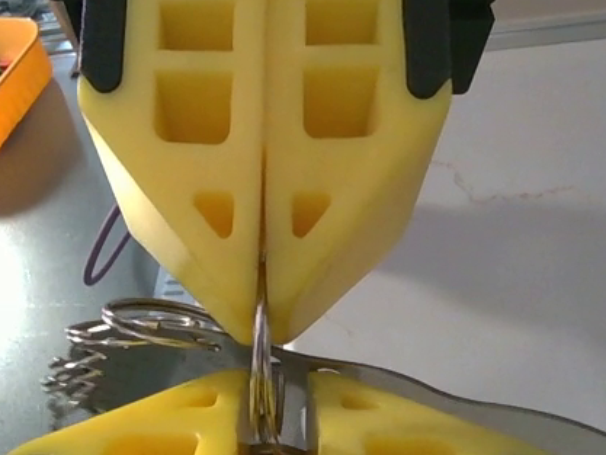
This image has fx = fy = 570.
Question: nearer the camera? point (268, 41) or point (22, 336)
Format: JSON
Answer: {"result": "point (268, 41)"}

Question: Which one's further back, point (419, 32) or point (7, 307)? Format: JSON
Answer: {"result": "point (7, 307)"}

Question: From where this photo was taken, how far away is point (38, 342) (mm)? Format: JSON
Answer: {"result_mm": 488}

Question: How far is point (53, 223) from me, looking through this camera (mm)? Format: JSON
Answer: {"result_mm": 566}

Question: Find the depth of point (420, 111). (Unit: mm) Format: JSON
Answer: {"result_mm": 77}

